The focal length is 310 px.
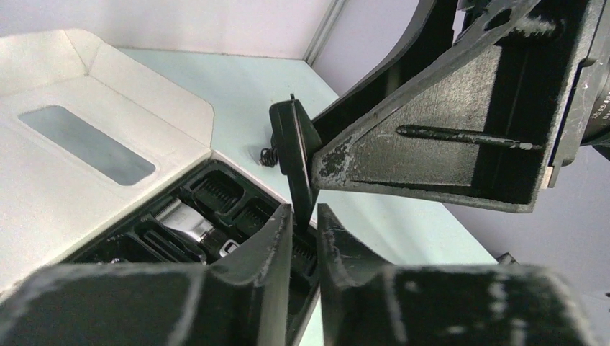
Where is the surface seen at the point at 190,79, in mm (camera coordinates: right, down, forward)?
(-221, -176, 581)

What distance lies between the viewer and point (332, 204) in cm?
53.2

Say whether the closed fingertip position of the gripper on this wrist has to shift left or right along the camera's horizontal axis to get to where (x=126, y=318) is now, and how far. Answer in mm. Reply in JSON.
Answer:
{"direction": "left", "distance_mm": 17}

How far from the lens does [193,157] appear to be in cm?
37.9

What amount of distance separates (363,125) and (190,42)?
659mm

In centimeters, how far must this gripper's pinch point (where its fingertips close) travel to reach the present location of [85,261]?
23.1

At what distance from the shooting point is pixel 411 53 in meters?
0.155

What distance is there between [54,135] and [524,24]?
0.410m

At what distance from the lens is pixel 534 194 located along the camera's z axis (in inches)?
4.22

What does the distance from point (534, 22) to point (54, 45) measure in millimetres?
493

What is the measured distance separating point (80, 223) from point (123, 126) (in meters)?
0.145

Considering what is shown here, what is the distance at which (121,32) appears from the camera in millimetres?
553

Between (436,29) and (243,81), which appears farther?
(243,81)

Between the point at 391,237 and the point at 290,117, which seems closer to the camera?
the point at 290,117

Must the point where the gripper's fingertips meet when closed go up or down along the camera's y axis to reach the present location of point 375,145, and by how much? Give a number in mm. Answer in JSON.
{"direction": "up", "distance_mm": 29}

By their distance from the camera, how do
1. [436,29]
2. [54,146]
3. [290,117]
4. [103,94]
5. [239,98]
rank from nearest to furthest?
[290,117], [436,29], [54,146], [103,94], [239,98]

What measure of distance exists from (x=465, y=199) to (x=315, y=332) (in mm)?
309

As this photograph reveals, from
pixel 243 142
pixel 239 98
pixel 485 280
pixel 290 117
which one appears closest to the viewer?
pixel 485 280

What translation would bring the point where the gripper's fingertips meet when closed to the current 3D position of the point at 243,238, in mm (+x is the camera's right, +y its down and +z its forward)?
(-71, 56, 204)

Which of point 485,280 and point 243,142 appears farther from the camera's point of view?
point 243,142

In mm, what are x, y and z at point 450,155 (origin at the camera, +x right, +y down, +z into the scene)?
(54, -7, 115)

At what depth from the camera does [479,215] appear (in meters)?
0.707

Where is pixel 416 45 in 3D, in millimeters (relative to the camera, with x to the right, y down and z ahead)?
(55, -64, 154)

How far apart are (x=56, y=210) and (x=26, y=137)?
106 mm

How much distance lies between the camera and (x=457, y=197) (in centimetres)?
11.6

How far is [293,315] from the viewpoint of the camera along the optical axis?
314 mm

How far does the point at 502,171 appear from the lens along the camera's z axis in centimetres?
11.8
